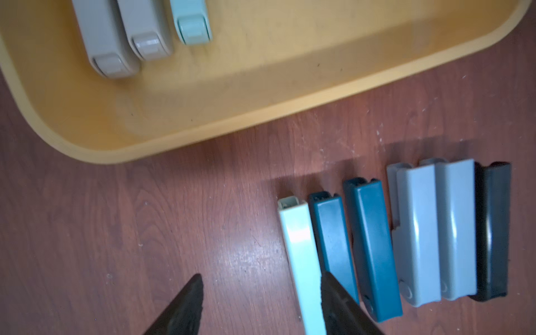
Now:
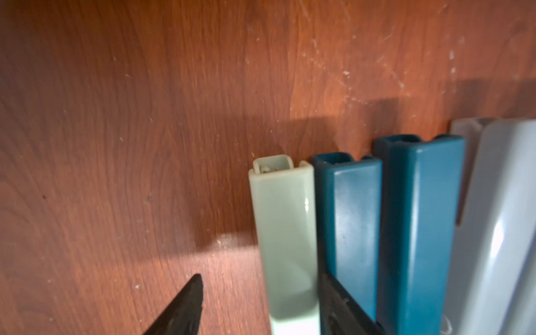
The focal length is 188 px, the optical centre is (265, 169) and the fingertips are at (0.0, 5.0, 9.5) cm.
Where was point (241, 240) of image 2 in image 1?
[274, 247]
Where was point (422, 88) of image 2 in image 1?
[365, 151]
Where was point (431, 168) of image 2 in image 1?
[367, 198]
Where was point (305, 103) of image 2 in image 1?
[301, 167]
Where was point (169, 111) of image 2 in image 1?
[233, 180]
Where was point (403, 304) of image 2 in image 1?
[373, 282]
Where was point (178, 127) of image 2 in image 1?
[237, 188]
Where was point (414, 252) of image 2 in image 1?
[370, 247]
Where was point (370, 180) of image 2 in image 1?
[337, 207]
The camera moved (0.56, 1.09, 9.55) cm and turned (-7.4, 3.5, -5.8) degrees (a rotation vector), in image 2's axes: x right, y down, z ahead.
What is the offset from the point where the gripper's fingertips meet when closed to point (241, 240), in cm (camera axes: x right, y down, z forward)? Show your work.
Same point in image 1: (274, 247)
Lens distortion: small, but non-square pixels can throw off triangulation
Depth by eye: about 12.0 cm
Right of the camera: about -1.5 cm
Down from the camera: about 4.3 cm
Offset = (right, down, depth) - fingertips = (-1.5, 4.3, 12.0) - (0.0, 5.0, 9.5) = (-1.5, -0.7, 2.5) cm
Would closing now pinch that exact spot? no
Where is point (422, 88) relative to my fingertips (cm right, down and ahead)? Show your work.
Same point in image 1: (365, 151)
Lens distortion: small
Corrected for the turn = (365, 151) rotated by (7.4, -3.5, 5.8) degrees = (355, 137)
Parallax in x = 355 - 422 = -67 px
Pixels from centre = 355 - 265 = 90 px
Depth = (focal length * move right - pixels from centre * move ahead) / parallax = (188 * 0.56 - 90 * 9.55) / (-67) = (105.28 - 859.5) / (-67) = -754.22 / (-67) = 11.3 cm
Right of the camera: about 9.5 cm
Down from the camera: about -4.6 cm
Offset = (right, down, depth) - fingertips = (9.5, -4.6, 11.3) - (0.0, 5.0, 9.5) = (9.5, -9.6, 1.8) cm
Would closing now pinch that exact spot? no
